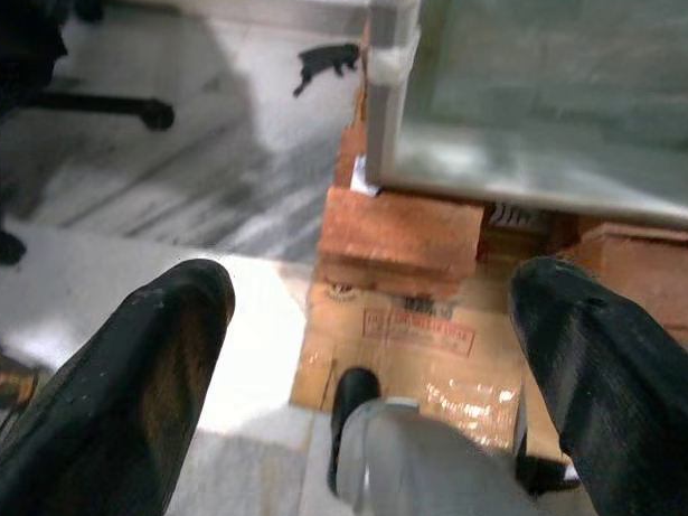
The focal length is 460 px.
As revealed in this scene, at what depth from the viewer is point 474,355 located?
2.336ft

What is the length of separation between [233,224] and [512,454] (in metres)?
0.583

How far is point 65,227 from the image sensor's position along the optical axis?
822 millimetres

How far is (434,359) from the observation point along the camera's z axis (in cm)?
71.2

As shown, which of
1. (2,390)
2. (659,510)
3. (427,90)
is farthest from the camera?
(2,390)

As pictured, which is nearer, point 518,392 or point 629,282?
point 629,282

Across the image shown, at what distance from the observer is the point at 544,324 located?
0.279ft

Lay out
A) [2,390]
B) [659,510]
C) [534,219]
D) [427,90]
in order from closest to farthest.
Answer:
[659,510]
[427,90]
[2,390]
[534,219]

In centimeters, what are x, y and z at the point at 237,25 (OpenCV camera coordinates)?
(-21.5, -46.8, 91.2)

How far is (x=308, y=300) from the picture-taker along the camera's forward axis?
0.747 meters

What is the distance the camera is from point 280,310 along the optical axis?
0.746 meters

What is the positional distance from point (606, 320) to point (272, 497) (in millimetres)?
705

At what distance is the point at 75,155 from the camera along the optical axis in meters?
0.861

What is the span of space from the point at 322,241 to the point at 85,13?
0.755m

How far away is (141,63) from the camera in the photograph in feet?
2.950

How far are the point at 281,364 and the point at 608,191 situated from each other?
51.4 centimetres

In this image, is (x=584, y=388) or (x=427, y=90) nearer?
(x=584, y=388)

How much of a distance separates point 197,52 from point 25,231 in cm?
46.8

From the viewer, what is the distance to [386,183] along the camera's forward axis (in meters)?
0.567

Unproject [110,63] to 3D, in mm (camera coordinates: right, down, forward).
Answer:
(-467, -388, 902)

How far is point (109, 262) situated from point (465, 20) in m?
0.686

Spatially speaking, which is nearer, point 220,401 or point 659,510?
point 659,510

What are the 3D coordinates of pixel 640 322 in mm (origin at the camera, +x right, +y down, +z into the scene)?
(45, 10, 69)
